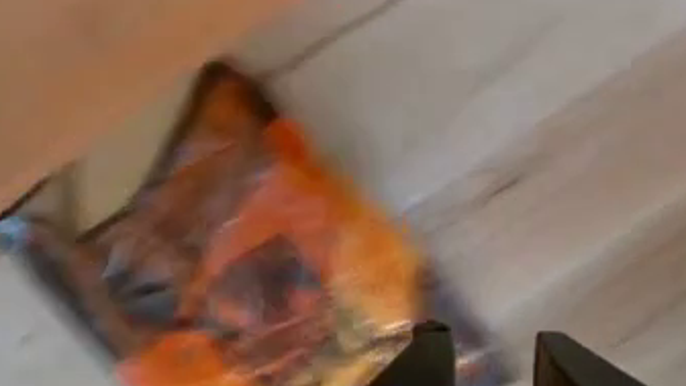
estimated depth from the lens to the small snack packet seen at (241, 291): 6.1 inches
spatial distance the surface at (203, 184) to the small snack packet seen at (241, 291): 1.0 inches
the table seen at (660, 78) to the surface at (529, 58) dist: 1.6 inches
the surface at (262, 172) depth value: 5.9 inches
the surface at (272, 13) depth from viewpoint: 6.1 inches
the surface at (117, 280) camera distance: 6.3 inches
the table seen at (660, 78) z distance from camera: 6.9 inches
